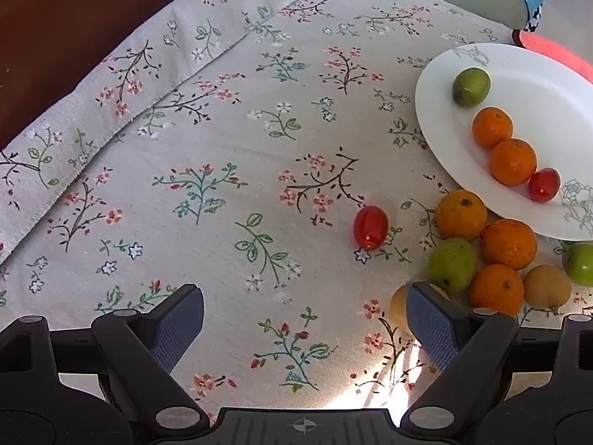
> Which side of the image centre has room free of the white plate at x=578, y=135, right or left? Return JSON.
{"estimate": "left"}
> If a caption for this image read 'the green fruit at x=588, y=264 is on the right, the tomato at x=371, y=225 is on the left', would the caption contain an error? Return JSON.
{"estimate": "no"}
> If the white plate at x=578, y=135 were slid sideways to the nearer side edge of the photo, which edge would it reach, left or right? Return JSON.
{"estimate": "right"}
> Compared with the left side of the image, does the right side show more or less of the green fruit at x=588, y=264? Return JSON.
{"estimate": "more"}
